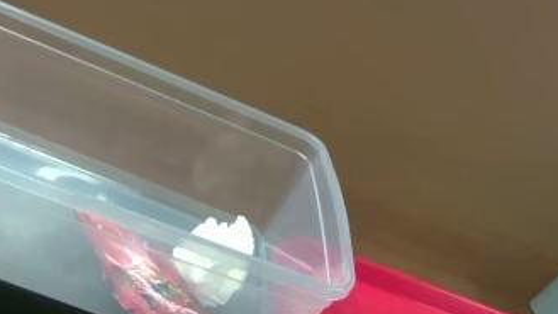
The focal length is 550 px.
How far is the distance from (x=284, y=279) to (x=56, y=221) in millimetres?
105

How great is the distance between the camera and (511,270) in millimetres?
645

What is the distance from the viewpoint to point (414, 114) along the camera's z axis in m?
0.634

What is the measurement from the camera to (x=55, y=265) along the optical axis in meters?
0.255

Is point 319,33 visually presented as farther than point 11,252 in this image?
Yes

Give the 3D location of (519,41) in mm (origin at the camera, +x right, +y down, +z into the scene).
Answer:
(253, -121, 605)

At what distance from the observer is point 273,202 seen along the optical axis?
1.416 ft

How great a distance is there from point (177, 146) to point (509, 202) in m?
0.461

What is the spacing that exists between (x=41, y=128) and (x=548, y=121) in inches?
21.34

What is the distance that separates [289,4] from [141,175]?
0.823 feet

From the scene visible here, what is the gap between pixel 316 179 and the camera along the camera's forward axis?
0.367m

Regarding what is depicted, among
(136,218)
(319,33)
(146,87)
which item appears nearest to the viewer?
(136,218)

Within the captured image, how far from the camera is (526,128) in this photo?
651 mm

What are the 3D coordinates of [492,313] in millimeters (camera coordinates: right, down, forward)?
(191, 141, 499)

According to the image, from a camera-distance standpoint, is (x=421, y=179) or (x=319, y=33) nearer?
(x=319, y=33)

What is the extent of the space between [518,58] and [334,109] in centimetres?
20.1

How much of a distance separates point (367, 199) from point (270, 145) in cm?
25.7

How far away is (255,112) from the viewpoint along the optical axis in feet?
1.335

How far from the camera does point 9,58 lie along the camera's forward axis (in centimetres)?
38.2

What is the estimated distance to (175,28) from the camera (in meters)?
0.574

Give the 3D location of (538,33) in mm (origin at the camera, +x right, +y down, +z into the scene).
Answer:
(270, -129, 601)

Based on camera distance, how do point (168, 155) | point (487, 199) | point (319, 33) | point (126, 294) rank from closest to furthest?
point (126, 294)
point (168, 155)
point (319, 33)
point (487, 199)

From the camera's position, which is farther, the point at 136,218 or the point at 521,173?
the point at 521,173
